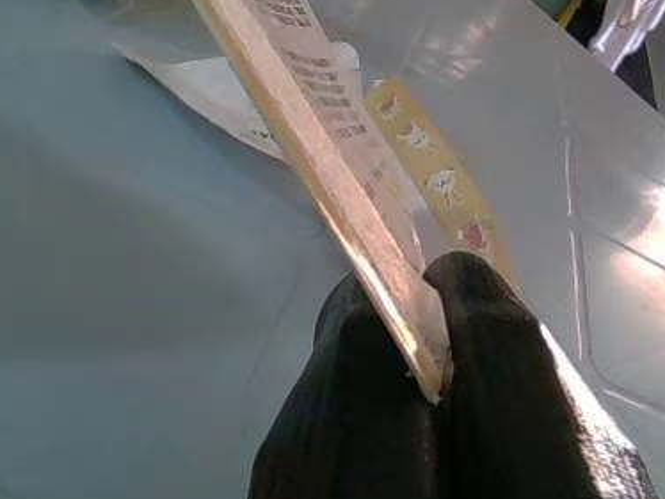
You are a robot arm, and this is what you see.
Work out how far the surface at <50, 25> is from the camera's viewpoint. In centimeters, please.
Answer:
22.5
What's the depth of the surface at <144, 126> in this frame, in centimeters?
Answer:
20.9
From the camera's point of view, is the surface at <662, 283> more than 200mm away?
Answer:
yes
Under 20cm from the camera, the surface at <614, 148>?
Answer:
no
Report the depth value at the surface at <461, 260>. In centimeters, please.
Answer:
9.1
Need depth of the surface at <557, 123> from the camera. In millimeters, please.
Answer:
432
